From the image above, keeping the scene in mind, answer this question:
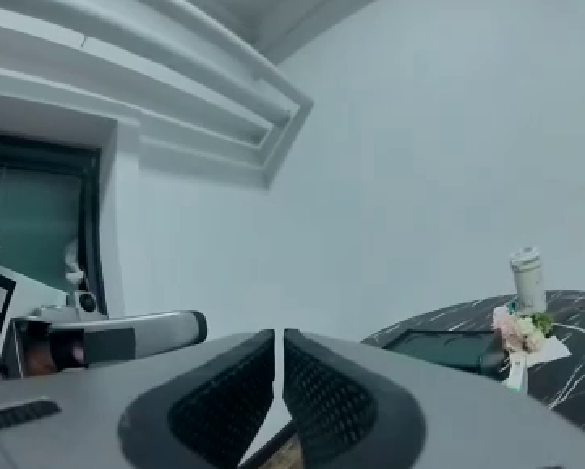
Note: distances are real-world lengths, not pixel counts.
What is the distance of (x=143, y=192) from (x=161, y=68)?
2.205 ft

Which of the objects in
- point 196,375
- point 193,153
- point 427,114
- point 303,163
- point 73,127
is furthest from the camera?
point 303,163

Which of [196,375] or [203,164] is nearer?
[196,375]

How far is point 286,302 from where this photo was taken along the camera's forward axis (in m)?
1.529

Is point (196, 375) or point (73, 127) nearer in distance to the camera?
point (196, 375)

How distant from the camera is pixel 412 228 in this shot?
3.770 feet

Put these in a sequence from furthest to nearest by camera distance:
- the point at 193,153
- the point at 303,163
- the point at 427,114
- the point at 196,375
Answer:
the point at 303,163 → the point at 193,153 → the point at 427,114 → the point at 196,375

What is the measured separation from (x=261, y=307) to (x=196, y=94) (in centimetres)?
126.2

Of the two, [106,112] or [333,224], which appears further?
[333,224]

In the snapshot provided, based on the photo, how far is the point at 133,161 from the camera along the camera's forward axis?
87.8 centimetres

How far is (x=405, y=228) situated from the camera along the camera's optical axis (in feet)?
3.833

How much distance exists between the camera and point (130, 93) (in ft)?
3.198

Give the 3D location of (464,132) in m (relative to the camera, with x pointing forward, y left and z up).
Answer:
(0.977, -0.829, 0.471)

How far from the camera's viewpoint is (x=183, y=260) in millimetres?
1091

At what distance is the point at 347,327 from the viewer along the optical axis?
1.350m

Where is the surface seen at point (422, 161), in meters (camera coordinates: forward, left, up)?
(1.104, -0.647, 0.352)

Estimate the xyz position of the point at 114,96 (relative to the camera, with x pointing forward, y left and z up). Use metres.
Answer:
(0.927, 0.884, 0.667)

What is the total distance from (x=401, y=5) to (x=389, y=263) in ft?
5.073

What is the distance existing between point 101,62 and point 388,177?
1498 mm

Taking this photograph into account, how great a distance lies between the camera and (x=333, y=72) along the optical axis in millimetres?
1356

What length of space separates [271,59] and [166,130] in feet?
3.699

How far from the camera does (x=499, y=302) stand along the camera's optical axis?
0.711 meters

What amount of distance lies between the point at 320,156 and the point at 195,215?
802 mm
